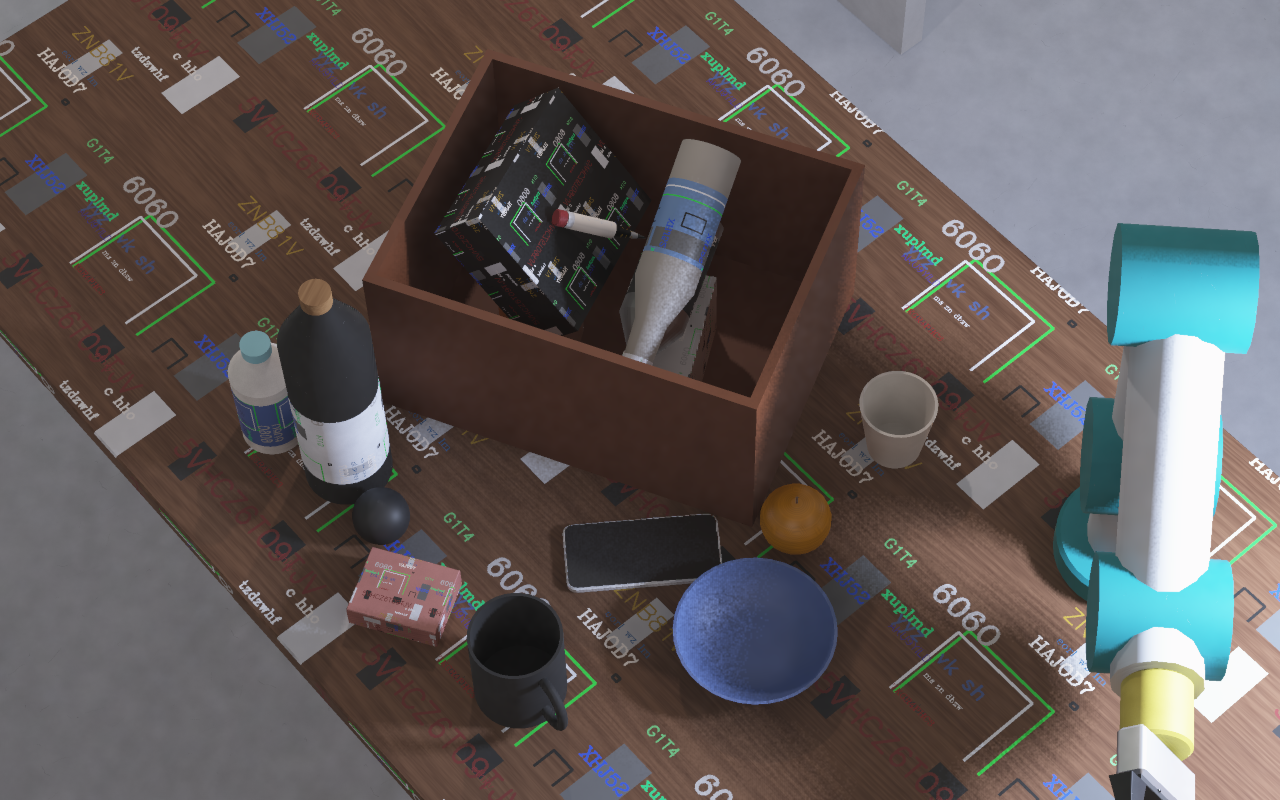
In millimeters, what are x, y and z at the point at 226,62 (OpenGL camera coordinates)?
(-453, 370, -3159)

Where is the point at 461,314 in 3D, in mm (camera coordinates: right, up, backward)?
(-168, 81, -2718)

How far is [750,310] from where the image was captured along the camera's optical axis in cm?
297.3

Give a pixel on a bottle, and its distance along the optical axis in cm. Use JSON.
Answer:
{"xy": [261, 395], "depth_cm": 280.1}

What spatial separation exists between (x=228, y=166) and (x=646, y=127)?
0.495 meters

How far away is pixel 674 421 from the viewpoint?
107.45 inches

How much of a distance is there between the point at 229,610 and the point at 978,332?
1.245 metres

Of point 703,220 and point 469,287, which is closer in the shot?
point 703,220

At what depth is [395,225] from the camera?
9.087 feet

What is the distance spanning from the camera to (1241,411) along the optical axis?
3.903 m

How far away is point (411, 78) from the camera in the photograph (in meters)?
3.143

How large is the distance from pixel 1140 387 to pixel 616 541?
574 millimetres

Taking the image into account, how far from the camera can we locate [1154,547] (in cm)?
252.9

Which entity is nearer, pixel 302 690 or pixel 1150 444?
pixel 1150 444

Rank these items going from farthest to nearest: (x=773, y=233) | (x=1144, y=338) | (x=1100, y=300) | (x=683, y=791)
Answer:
(x=1100, y=300) → (x=773, y=233) → (x=683, y=791) → (x=1144, y=338)

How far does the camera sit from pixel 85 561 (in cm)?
380.6

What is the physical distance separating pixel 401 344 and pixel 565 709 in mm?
407

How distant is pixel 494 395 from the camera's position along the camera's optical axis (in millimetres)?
2822
